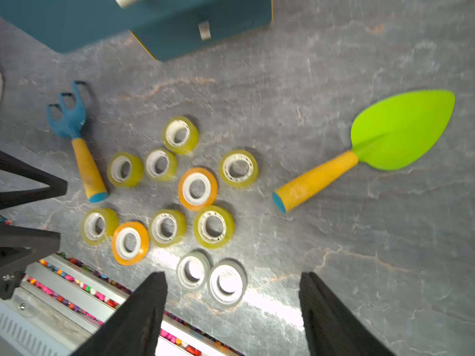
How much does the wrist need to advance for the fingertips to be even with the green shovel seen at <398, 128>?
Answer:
16.3cm
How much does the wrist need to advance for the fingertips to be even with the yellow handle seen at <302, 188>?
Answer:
12.1cm
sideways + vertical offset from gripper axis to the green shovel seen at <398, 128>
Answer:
right by 18.8cm, up by 2.6cm
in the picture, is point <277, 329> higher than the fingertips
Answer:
no
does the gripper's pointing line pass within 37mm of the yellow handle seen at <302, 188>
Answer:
no
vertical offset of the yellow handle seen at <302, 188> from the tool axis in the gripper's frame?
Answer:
down by 2.3cm
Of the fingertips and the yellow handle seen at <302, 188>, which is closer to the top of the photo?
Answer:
the yellow handle seen at <302, 188>
